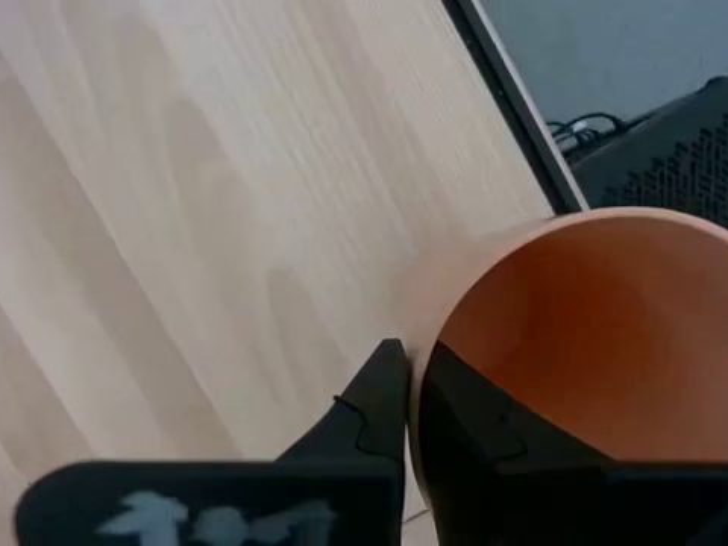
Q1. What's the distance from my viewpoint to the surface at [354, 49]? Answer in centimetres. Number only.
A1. 23.1

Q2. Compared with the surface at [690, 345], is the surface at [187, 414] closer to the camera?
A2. no

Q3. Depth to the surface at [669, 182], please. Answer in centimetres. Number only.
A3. 55.0

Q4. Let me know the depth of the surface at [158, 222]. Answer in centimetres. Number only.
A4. 23.8

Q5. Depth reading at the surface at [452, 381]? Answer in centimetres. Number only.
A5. 8.1

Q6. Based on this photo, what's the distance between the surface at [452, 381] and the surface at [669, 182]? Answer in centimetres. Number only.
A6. 58.5

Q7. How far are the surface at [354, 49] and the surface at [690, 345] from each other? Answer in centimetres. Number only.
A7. 18.7

